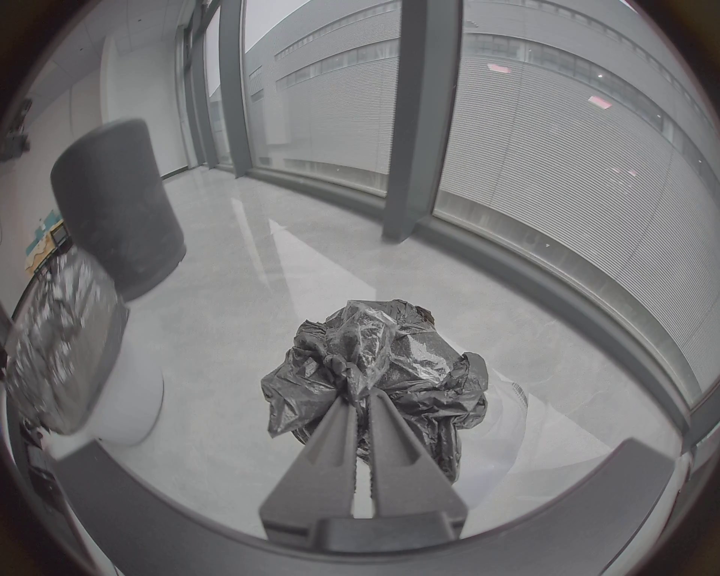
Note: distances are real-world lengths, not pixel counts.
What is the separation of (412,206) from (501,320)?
345mm

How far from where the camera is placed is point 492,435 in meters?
0.190

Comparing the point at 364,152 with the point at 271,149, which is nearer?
the point at 364,152

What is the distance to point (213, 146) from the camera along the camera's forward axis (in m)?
1.792

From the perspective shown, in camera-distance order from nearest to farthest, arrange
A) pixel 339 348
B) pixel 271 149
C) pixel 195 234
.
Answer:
1. pixel 339 348
2. pixel 195 234
3. pixel 271 149

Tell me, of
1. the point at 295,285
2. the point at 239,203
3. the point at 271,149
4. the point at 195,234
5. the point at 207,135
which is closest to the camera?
the point at 295,285

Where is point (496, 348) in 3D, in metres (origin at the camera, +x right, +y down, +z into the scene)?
(0.240, 0.108, 0.286)

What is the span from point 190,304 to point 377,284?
426 mm

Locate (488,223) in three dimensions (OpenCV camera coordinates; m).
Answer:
(0.348, -0.170, 0.449)

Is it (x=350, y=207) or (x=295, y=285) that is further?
(x=350, y=207)

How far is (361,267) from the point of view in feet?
1.444

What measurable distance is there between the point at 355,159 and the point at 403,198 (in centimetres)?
36.0

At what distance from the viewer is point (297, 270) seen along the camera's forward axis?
0.431 meters

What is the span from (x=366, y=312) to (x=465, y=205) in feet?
1.753

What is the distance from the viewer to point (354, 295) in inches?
14.84

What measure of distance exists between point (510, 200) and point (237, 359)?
2.192 ft

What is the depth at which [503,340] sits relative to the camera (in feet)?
0.971

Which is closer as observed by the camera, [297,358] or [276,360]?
[297,358]

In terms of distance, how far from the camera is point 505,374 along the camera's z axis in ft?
0.821

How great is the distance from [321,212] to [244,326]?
1.628ft

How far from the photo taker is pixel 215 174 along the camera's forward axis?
5.064ft

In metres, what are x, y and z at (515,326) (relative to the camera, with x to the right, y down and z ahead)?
(0.310, 0.079, 0.316)

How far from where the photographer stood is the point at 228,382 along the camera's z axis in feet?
0.804
